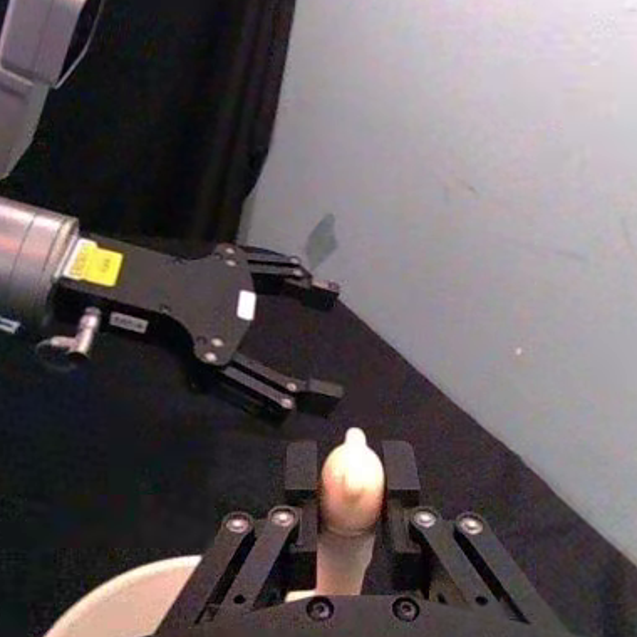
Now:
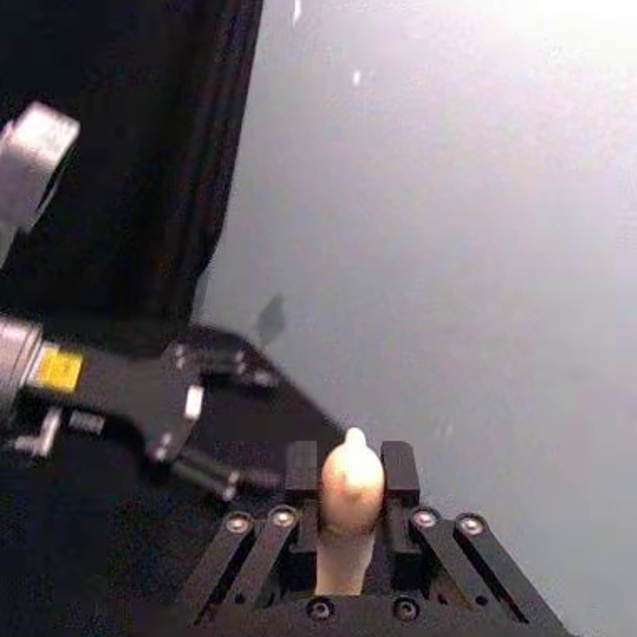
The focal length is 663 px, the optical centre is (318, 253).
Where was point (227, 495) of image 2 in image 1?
[285, 403]
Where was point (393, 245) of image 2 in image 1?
[458, 154]
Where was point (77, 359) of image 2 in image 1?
[118, 255]
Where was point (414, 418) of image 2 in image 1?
[479, 339]
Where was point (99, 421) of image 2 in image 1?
[142, 321]
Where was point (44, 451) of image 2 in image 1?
[82, 348]
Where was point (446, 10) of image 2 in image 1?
out of view
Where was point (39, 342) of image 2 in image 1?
[75, 235]
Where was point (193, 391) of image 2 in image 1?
[245, 294]
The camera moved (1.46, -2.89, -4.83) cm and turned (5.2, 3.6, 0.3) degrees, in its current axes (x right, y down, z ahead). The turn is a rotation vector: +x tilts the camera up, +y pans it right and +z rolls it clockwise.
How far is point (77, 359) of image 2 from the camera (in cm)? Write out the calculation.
Same point in image 1: (118, 255)
Lens distortion: small
Corrected for the turn = (118, 255) rotated by (-5.2, -3.6, -0.3) degrees = (71, 317)
Shift in y = 317 - 359 = -42 px
Pixels from centre = 317 - 253 = 64 px
Depth = (focal length · move down - pixels from centre · move ahead) / shift = (663 · (-2.89) - 64 · (-4.83)) / (-42) = (-1916.07 - (-309.12)) / (-42) = -1606.95 / (-42) = 38.3 cm
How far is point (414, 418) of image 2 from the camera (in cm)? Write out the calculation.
Same point in image 1: (479, 339)
Lens distortion: small
Corrected for the turn = (479, 339) rotated by (-5.2, -3.6, -0.3) degrees = (438, 399)
Shift in x = 438 - 414 = 24 px
Pixels from centre = 438 - 318 = 120 px
Depth = (focal length · move right - pixels from centre · move ahead) / shift = (663 · 1.46 - 120 · (-4.83)) / 24 = (967.98 - (-579.6)) / 24 = 1547.58 / 24 = 64.5 cm
